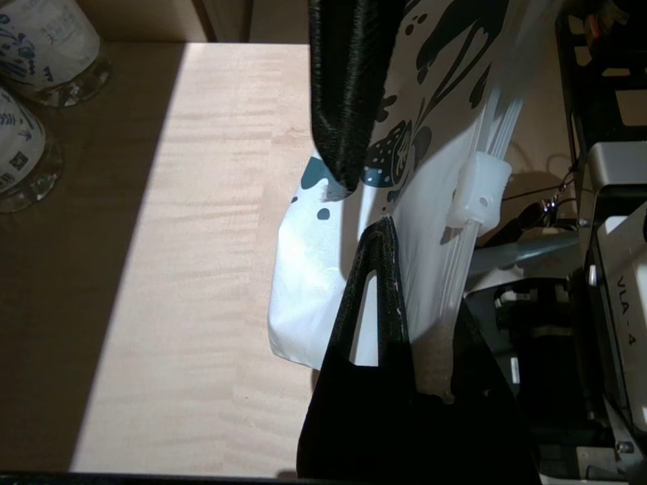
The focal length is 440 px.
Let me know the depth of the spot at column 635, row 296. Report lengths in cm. approximately 34.4 centimeters
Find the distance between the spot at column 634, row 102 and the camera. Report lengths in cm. approximately 45.0 centimeters
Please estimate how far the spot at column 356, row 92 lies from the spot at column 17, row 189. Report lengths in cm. approximately 27.8 centimeters
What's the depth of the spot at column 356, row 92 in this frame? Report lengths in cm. approximately 7.3 centimeters
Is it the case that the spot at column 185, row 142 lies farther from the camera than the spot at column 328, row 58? yes
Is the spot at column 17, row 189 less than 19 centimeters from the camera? no
